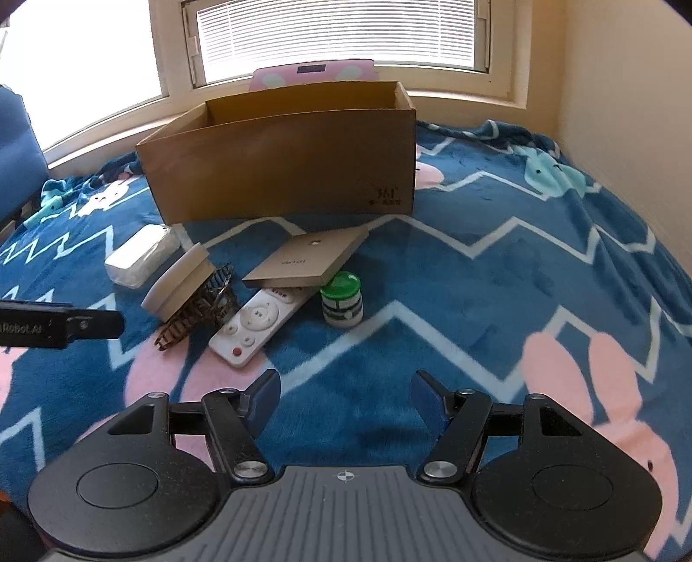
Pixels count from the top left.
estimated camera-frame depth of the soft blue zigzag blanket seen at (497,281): 276 millimetres
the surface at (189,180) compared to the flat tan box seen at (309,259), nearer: the flat tan box seen at (309,259)
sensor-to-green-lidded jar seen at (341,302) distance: 236 millimetres
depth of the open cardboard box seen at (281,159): 327 millimetres
